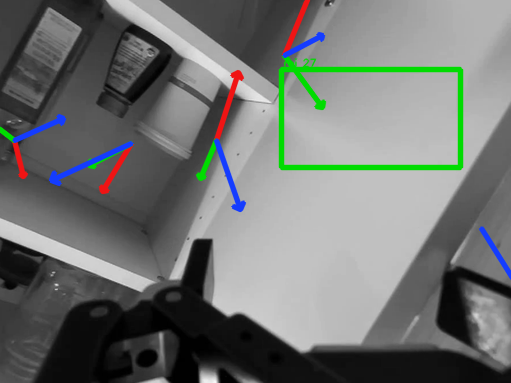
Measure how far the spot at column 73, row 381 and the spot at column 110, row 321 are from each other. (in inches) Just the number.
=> 0.8
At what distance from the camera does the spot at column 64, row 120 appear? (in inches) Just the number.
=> 29.7
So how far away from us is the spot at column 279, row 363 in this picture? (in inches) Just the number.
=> 3.2
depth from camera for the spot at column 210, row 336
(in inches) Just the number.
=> 3.6
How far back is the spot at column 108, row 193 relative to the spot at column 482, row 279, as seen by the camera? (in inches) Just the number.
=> 26.8
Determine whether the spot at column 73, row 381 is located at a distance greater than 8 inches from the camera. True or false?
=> false
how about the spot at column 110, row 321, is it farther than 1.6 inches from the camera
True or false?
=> true
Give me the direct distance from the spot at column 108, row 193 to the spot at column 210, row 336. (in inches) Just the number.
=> 30.6
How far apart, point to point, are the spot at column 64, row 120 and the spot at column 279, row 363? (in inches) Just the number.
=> 30.4
